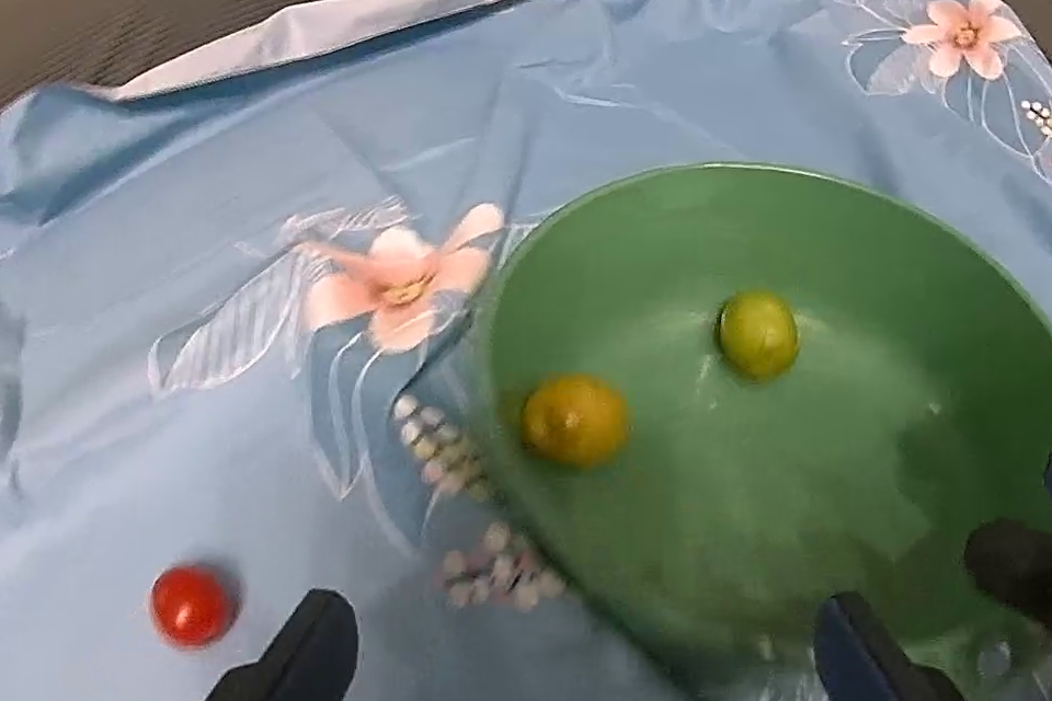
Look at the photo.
Question: Which would you need a smaller bag to carry, the green bowl @ x=929, y=394 or the green fruit @ x=758, y=331?
Answer: The green fruit

Question: If a label said the green fruit @ x=758, y=331 is longer than the green bowl @ x=929, y=394, would the label be inaccurate?
Answer: Yes

